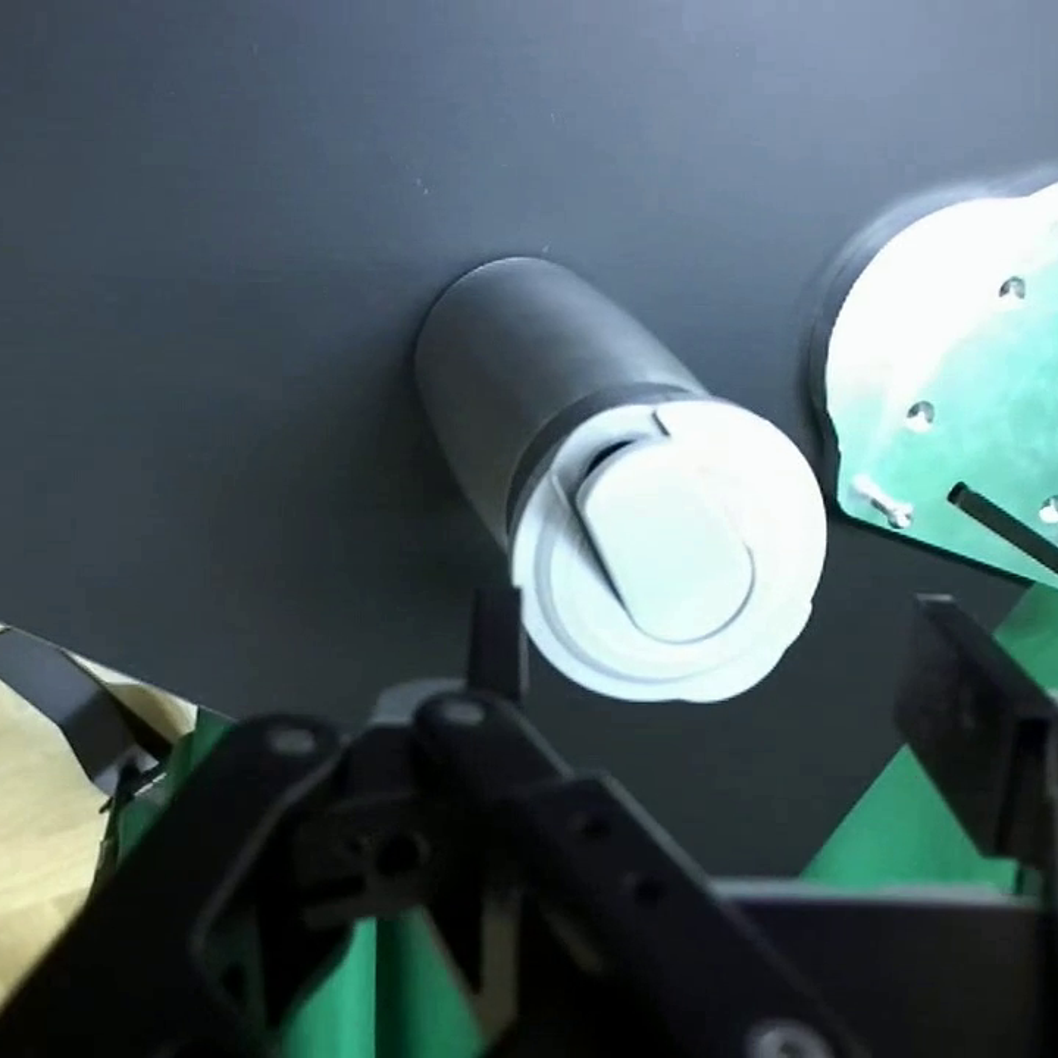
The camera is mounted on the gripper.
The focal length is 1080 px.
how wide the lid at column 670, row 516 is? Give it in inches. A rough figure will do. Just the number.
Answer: 3
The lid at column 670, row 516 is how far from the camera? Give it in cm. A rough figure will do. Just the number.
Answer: 27
